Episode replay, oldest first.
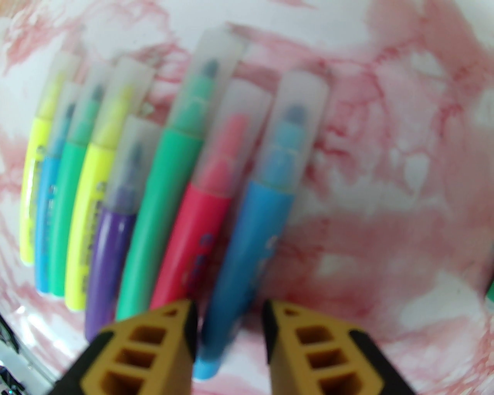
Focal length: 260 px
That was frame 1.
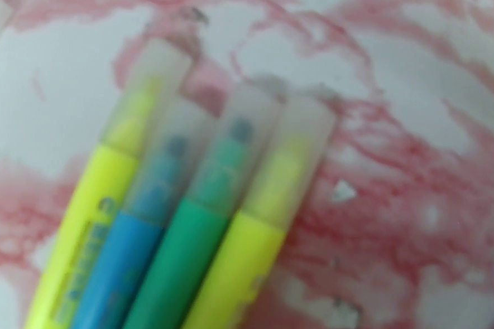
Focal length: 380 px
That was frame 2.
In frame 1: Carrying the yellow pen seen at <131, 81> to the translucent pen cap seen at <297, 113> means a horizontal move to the right in the frame.
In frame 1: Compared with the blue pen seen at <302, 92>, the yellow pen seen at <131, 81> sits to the left in the photo.
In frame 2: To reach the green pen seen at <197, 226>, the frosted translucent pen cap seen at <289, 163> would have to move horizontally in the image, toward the left.
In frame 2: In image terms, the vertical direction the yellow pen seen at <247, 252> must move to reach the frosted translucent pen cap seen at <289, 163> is up.
